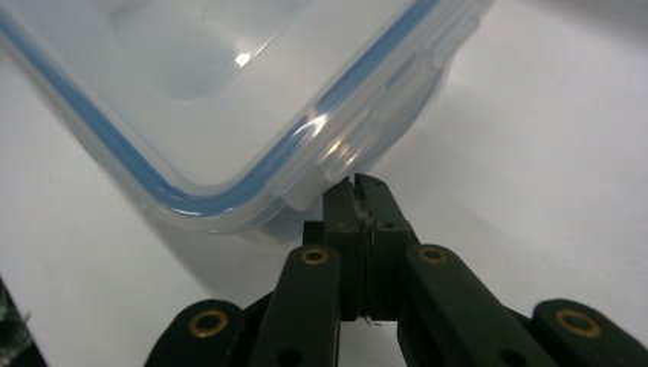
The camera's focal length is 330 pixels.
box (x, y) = (x=230, y=98)
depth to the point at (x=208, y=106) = 16.8 cm
